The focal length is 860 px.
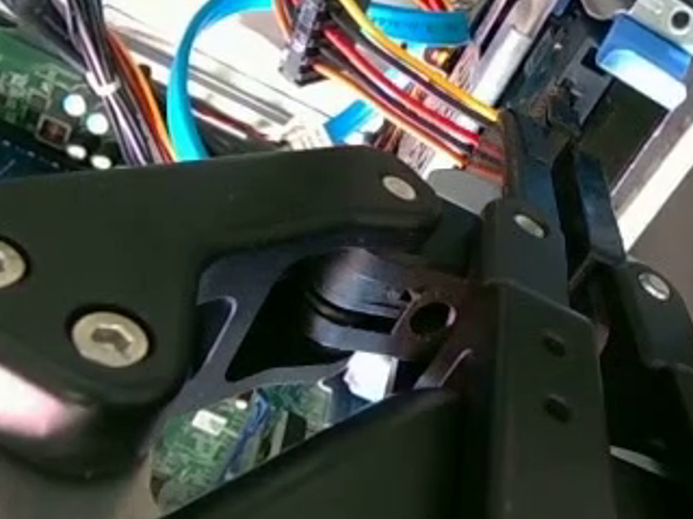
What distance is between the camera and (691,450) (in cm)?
8.6

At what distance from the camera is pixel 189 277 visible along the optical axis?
8.4 centimetres

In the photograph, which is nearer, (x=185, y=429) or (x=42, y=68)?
(x=42, y=68)

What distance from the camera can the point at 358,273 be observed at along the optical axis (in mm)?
109

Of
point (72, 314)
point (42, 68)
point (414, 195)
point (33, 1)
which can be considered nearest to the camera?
point (72, 314)

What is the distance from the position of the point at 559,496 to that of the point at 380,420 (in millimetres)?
19

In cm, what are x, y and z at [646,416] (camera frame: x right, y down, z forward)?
(3.6, 1.9, 9.9)

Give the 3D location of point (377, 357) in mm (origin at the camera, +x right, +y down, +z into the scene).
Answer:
(5, 14, 119)

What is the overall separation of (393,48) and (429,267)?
0.193ft

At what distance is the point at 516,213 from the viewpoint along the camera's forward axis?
0.12 metres

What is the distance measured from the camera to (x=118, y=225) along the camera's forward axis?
86 mm

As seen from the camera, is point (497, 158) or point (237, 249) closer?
point (237, 249)

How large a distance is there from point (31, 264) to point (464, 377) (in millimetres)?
43

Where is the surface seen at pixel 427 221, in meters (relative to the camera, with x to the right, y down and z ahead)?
(0.011, -0.005, 0.110)

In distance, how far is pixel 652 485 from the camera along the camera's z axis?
0.09 metres

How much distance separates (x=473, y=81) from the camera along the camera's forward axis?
18.3 centimetres

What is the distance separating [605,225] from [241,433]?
0.948ft

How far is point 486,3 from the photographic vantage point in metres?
0.21

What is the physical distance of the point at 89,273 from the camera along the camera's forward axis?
0.08 metres

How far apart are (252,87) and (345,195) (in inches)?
9.05

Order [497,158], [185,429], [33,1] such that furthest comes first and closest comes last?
1. [185,429]
2. [33,1]
3. [497,158]

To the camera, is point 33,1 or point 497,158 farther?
point 33,1
